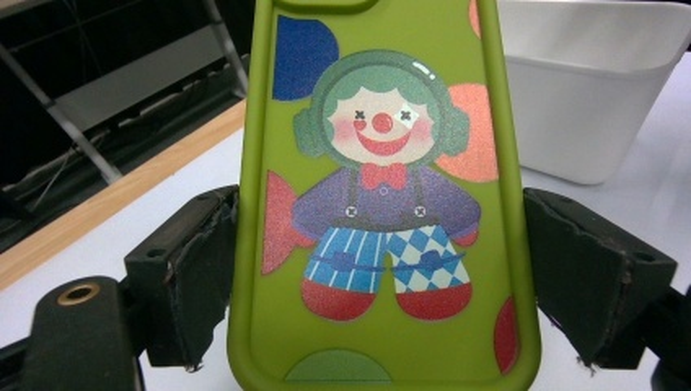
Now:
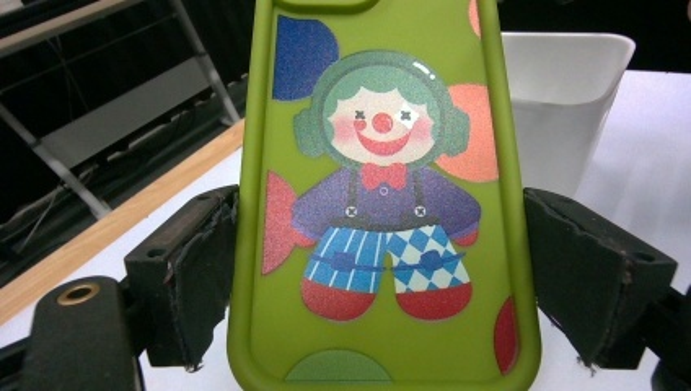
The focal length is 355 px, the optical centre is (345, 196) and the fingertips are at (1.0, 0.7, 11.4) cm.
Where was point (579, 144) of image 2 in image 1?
[634, 114]
